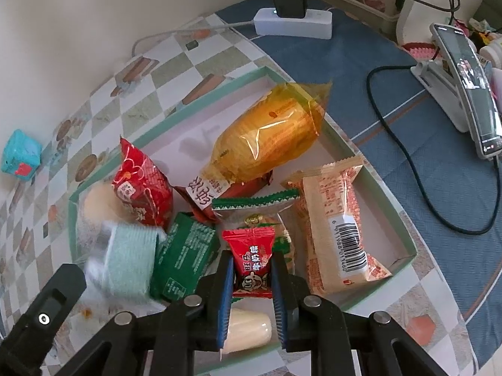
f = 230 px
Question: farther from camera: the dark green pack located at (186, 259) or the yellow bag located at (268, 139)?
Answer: the dark green pack

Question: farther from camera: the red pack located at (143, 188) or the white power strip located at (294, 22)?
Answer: the white power strip

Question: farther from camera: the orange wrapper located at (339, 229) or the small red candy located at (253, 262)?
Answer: the orange wrapper

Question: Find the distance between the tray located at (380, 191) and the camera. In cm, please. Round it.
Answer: 15 centimeters

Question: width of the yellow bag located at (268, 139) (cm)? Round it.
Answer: 5 centimeters

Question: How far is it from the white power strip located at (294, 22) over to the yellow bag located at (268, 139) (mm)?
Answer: 241 millimeters

